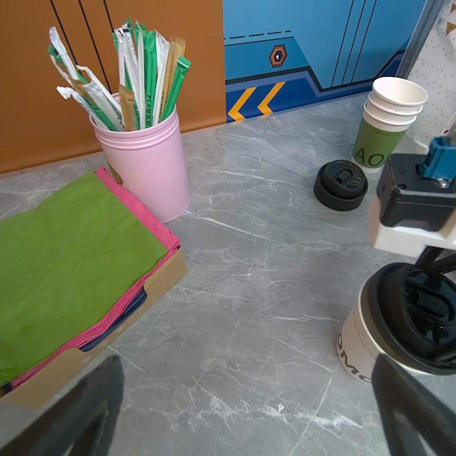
Comparing the white paper cup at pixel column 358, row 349 and the black lid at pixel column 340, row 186, the object at the smaller distance from the gripper's fingertips is the white paper cup.
Compared with the jaws, the cardboard tray at pixel column 36, row 391 is further to the left in the image.
the on-screen vertical direction for getting the black lid to the cardboard tray at pixel column 36, row 391 is down
toward the cardboard tray at pixel column 36, row 391, the camera-relative depth direction for the black lid: closer
